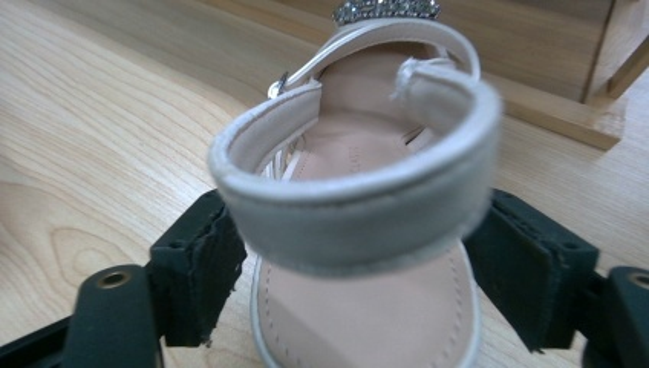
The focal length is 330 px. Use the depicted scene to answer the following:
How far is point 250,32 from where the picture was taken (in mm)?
251

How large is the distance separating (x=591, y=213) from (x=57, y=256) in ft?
0.816

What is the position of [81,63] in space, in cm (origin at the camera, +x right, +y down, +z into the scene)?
(-16.9, -8.4, 23.1)

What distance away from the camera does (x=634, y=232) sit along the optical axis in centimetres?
15.2

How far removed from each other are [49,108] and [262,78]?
0.132 meters

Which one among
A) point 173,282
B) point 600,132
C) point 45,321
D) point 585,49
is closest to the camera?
point 173,282

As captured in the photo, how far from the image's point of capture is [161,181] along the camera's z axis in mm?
172

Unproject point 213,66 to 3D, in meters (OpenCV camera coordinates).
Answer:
(-0.076, -0.080, 0.227)

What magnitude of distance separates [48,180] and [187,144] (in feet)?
0.237

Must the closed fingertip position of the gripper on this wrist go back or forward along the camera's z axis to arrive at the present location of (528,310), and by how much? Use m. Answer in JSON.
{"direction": "back", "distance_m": 0.043}

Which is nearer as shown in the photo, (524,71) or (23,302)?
(23,302)

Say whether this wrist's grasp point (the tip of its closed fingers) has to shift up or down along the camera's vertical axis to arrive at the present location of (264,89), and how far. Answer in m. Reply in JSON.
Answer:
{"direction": "up", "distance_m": 0.067}

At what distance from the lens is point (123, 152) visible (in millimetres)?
184

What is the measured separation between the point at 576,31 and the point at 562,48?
2.7 cm

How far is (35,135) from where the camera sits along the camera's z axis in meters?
0.192

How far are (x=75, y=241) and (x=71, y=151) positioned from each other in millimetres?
62

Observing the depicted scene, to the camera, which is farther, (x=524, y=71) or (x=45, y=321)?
(x=524, y=71)

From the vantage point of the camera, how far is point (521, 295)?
7.2 cm

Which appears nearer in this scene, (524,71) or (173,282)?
(173,282)

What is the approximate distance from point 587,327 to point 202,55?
0.815ft

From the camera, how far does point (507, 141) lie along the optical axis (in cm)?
18.5

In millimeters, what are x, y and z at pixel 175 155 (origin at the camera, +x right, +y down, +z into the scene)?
(-82, -15, 182)

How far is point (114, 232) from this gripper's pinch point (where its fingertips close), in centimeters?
11.7

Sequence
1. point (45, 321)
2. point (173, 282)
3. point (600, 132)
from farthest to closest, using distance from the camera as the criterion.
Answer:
1. point (600, 132)
2. point (45, 321)
3. point (173, 282)

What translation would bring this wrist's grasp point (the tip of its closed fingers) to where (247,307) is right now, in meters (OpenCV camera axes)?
(-0.040, 0.044, 0.022)

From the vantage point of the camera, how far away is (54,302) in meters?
0.136

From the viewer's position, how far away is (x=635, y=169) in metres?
0.173
